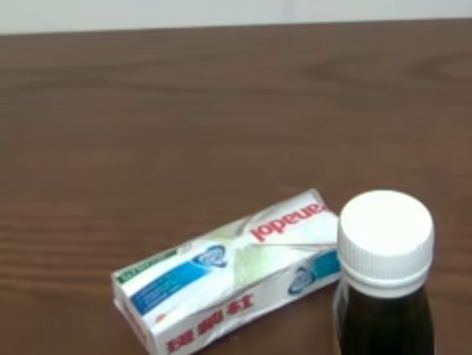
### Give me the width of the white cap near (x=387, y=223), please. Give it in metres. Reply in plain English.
I'd estimate 0.028 metres.

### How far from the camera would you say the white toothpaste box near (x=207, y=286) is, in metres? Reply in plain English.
Somewhere near 0.289 metres.

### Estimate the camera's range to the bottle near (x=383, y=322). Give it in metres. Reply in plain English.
Approximately 0.199 metres.

